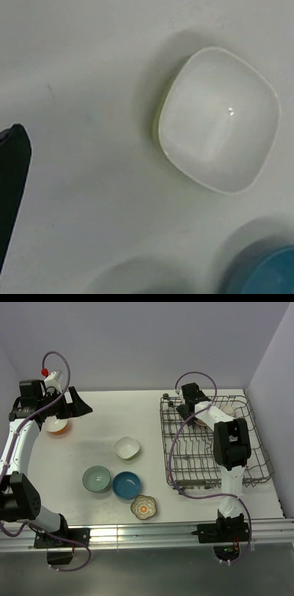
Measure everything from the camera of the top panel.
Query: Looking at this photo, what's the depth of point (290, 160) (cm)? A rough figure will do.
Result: 47 centimetres from the camera.
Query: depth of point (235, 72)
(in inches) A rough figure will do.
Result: I'd estimate 16 inches.
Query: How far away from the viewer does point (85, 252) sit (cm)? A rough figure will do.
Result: About 39 centimetres.
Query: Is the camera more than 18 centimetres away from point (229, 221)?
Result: yes
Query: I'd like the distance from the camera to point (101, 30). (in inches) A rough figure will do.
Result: The camera is 15 inches from point (101, 30).
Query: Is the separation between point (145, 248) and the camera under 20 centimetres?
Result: no
